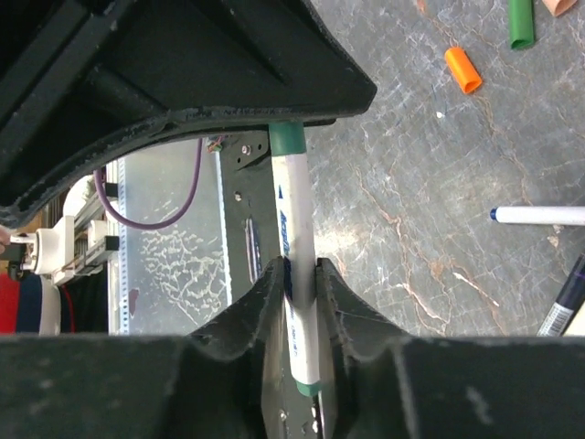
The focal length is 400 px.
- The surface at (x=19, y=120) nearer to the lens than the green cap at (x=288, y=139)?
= yes
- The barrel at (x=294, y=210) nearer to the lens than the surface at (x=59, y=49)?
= no
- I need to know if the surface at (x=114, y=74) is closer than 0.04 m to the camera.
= no
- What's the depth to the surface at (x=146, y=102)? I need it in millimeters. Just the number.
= 97
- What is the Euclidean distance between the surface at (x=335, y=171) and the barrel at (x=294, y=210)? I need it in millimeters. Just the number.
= 214
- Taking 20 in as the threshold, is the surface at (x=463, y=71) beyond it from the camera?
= no
